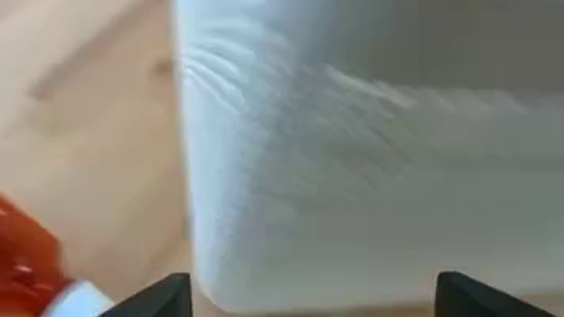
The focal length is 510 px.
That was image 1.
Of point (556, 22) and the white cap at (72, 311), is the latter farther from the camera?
yes
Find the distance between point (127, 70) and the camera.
Approximately 31.8cm.
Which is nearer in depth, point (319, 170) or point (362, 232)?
The nearer one is point (319, 170).
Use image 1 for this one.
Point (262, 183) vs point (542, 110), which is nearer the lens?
Point (542, 110).
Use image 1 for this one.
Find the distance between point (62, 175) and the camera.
Point (62, 175) sits about 26.8cm away.
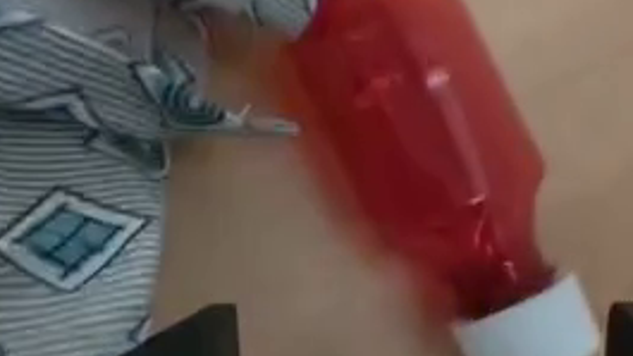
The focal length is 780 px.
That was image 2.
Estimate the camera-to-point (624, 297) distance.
19.4cm from the camera.
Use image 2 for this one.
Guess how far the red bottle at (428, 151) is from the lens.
That's 17.0cm.
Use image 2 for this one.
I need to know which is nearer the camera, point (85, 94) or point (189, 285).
Looks like point (85, 94).
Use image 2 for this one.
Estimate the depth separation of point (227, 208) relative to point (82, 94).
The gap is 4.7cm.
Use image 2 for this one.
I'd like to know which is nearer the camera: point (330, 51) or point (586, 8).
Point (330, 51), I think.
